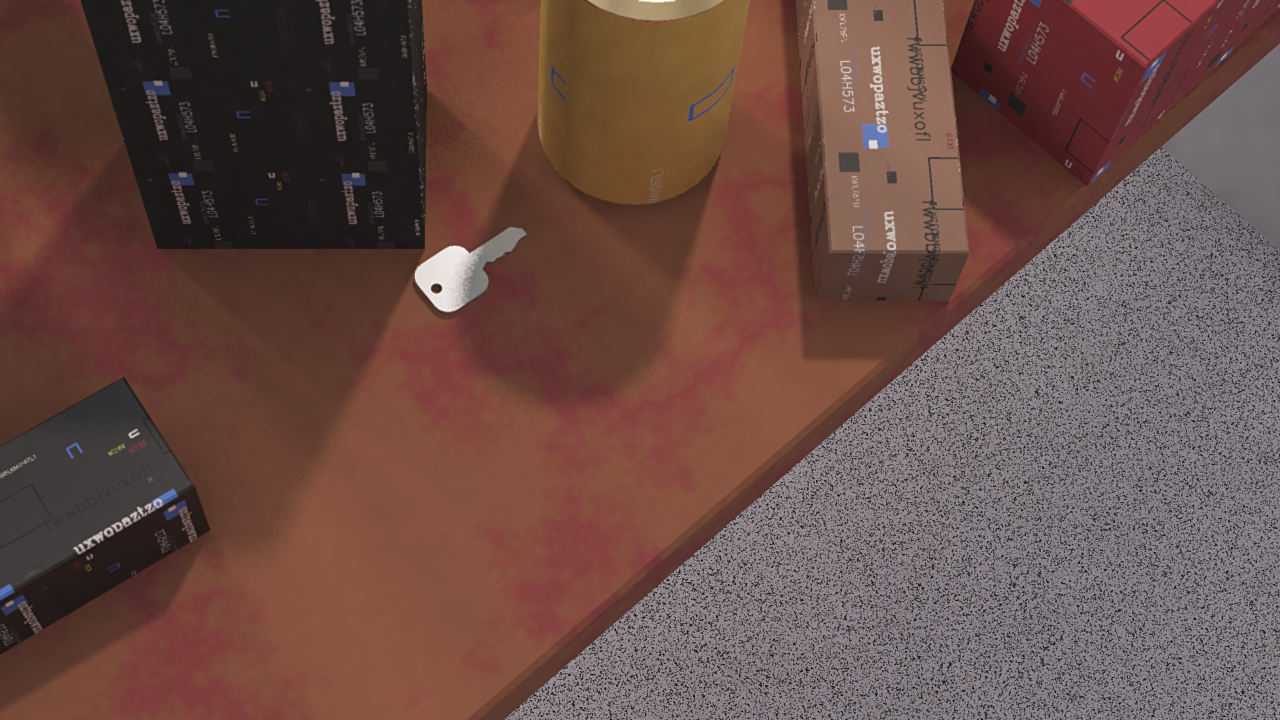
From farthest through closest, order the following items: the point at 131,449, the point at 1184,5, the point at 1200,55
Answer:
the point at 1200,55, the point at 1184,5, the point at 131,449

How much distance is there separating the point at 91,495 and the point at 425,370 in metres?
0.122

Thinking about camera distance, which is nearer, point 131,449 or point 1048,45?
point 131,449

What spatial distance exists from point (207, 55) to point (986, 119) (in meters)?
0.290

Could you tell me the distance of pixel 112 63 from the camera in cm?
63.1

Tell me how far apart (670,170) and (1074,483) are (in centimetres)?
87.2

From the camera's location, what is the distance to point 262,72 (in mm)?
638

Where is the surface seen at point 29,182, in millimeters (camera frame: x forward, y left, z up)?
(744, 209, 61)

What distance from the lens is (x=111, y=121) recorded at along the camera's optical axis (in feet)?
2.481

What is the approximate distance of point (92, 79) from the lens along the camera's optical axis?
2.503ft

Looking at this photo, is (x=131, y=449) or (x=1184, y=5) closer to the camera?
(x=131, y=449)

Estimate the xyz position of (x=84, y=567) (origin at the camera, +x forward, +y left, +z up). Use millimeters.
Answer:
(659, 168, -63)

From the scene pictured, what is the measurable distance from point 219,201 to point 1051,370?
97.2 cm

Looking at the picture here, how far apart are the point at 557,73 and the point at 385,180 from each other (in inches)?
2.56

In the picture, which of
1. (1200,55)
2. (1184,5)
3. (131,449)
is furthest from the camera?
(1200,55)

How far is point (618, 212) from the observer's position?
753 millimetres

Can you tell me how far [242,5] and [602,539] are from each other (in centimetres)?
20.9

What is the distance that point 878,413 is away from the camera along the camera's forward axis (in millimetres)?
1552

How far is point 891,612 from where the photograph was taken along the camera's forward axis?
4.889 feet

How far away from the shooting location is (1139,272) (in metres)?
1.612

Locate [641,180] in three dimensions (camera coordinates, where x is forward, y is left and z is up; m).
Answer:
(0.734, -0.001, 0.061)

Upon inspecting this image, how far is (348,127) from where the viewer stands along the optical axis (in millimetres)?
667

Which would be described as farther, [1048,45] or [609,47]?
[1048,45]
